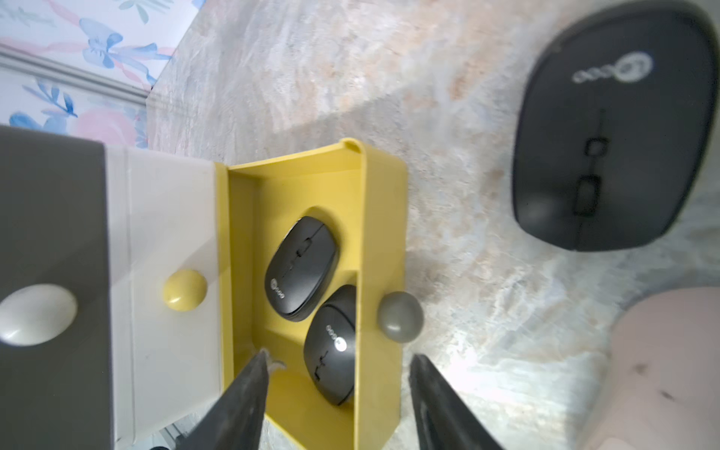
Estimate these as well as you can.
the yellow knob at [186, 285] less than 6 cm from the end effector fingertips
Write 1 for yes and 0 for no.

0

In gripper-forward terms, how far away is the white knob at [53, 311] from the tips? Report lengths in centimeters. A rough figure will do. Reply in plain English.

The white knob at [53, 311] lies ahead of the gripper tips, along the gripper axis, by 4 cm.

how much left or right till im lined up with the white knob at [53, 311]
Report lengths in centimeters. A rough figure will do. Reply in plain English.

The TCP must translate sideways to align with the white knob at [53, 311], by 17 cm to the left.

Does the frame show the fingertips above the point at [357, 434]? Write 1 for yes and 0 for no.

1.

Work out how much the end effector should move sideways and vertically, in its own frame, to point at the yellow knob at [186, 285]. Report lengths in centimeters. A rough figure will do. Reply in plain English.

The in-plane displacement from the gripper axis to the yellow knob at [186, 285] amounts to 12 cm to the left and 3 cm down.

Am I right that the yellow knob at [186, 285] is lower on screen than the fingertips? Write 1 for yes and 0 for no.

0.

